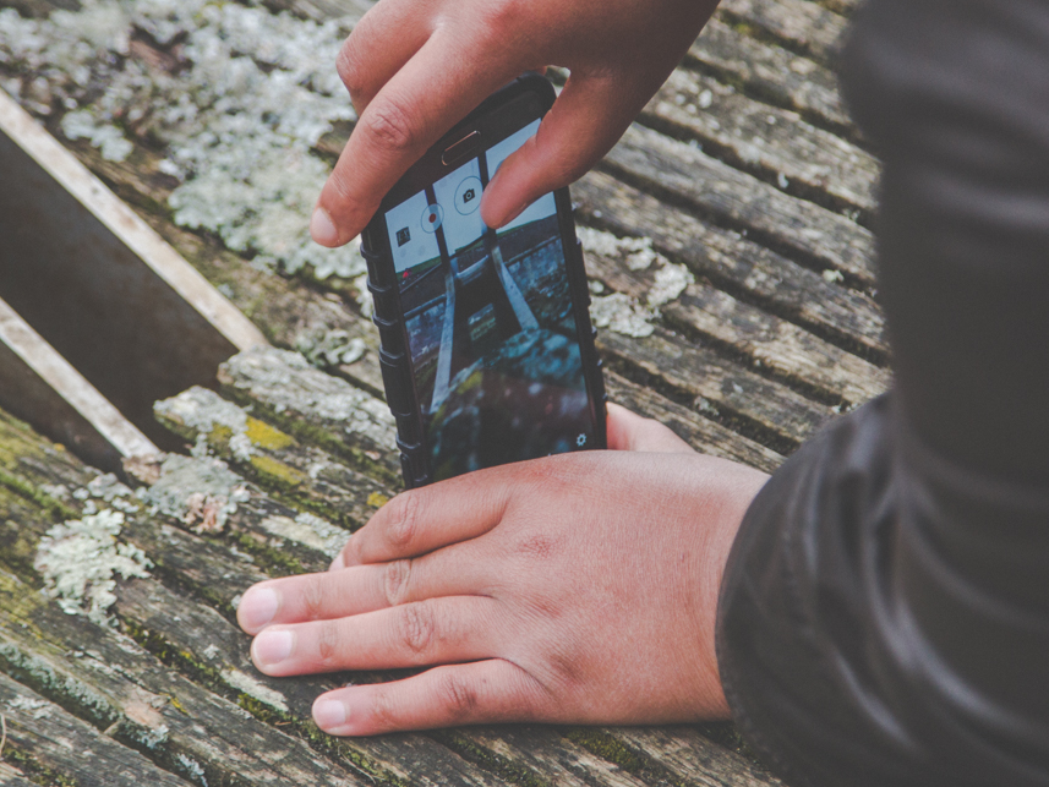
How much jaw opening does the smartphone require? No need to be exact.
3 inches
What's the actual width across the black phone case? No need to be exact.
3 inches
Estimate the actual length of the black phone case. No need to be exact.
6 inches
